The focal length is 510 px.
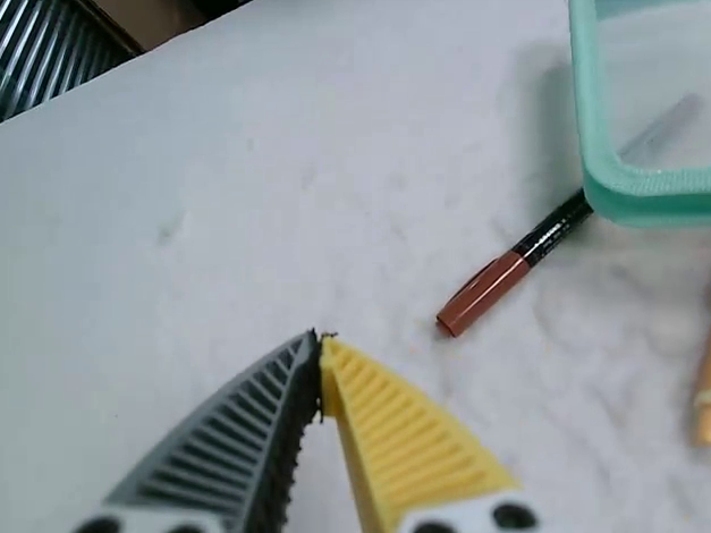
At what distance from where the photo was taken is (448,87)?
27.0cm

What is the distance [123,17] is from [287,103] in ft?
2.359

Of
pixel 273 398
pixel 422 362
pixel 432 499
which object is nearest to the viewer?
pixel 432 499

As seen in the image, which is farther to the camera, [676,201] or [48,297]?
[48,297]

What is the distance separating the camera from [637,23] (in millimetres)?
247

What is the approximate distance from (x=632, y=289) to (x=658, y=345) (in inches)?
0.85

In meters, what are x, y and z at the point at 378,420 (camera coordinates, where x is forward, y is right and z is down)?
(0.100, 0.004, 0.030)

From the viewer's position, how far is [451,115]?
0.258m

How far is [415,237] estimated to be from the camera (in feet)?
0.734

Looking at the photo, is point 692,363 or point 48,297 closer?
point 692,363

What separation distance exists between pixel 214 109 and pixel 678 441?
30.7cm

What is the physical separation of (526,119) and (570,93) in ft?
0.076

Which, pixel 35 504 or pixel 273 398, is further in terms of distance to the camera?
pixel 35 504

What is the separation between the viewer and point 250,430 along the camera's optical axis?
0.095 metres

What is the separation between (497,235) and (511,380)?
2.44 inches

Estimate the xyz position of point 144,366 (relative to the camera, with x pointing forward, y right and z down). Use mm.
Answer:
(237, -98, 46)

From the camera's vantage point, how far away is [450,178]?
0.235m

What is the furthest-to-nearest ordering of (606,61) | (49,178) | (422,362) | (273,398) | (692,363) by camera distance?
(49,178) → (606,61) → (422,362) → (692,363) → (273,398)

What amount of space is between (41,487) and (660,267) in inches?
10.33

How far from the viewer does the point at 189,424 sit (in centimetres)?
9.6

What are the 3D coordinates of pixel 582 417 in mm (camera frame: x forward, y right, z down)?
(162, 71, 48)

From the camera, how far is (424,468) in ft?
0.287

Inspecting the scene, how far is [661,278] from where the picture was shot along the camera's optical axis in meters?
0.177
